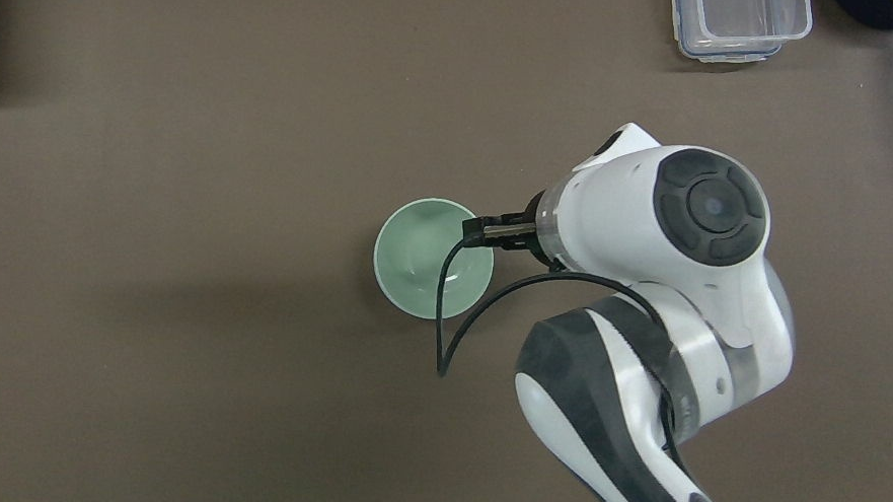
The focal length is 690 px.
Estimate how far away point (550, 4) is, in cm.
88.4
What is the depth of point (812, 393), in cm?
82.8
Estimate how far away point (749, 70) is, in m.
0.877
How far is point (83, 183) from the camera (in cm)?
85.1
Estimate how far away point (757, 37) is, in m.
0.871
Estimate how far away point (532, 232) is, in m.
0.590
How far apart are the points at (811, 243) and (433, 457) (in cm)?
52.6
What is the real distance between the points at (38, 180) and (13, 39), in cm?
18.6
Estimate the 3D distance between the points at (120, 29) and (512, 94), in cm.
50.3
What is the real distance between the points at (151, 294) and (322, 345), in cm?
21.7
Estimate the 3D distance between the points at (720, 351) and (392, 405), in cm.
48.7
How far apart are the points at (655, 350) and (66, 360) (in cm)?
70.5
